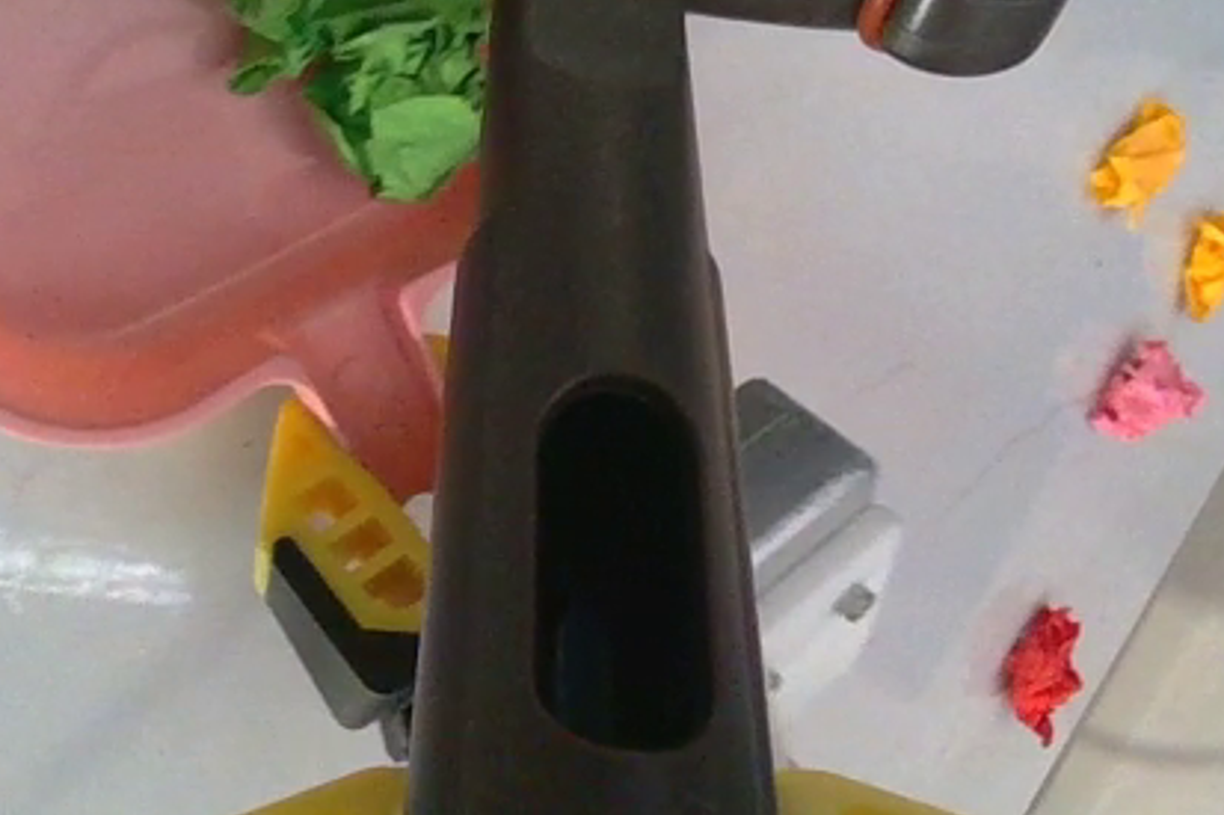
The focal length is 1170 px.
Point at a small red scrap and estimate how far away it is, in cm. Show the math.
Pixel: (1038, 668)
Opposite edges: (1017, 720), (1075, 616)
Size in pixels = √((1075 − 1017)² + (720 − 616)²) = 119 px
Real size ≈ 6.5 cm
Depth = focal length × real size / size in pixels = 1170 × 6.5 / 119 = 63.9 cm
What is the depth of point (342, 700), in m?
0.210
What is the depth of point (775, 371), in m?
0.381
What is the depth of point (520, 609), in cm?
8.1
